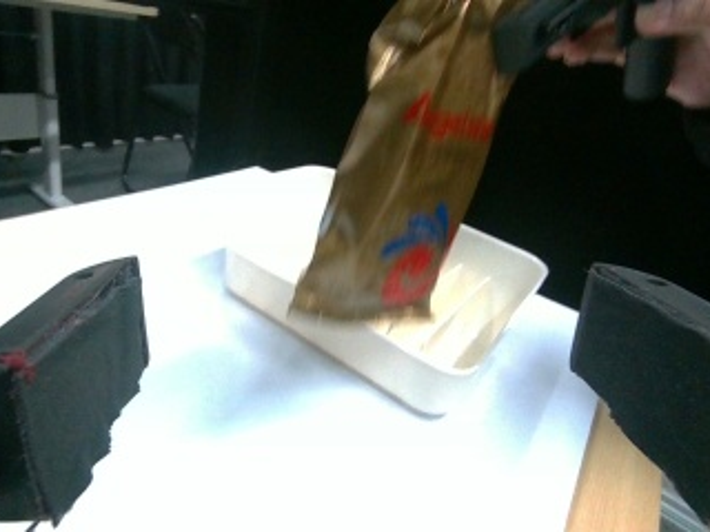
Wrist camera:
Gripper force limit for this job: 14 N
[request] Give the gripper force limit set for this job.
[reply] 14 N
[request] From the camera's point of view, which is nearer: the point at column 222, row 440 or the tray near column 498, row 260? Return JSON.
[reply] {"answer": "point at column 222, row 440"}
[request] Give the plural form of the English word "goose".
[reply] Geese
[request] The bag near column 407, row 167 is how far from the camera in mm? Return JSON.
[reply] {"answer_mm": 212}
[request] Roughly how far is the tray near column 498, row 260 from the bag near column 407, row 167 in the actual scene in mm? Return JSON.
[reply] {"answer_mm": 219}
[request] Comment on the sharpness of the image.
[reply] Rather soft, with some motion blur
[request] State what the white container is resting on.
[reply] The white container is on a white tabletop.
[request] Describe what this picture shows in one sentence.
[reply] A shiny gold packet with red and blue printing is held over a white container on a white table, with dark gripper fingers at both sides.
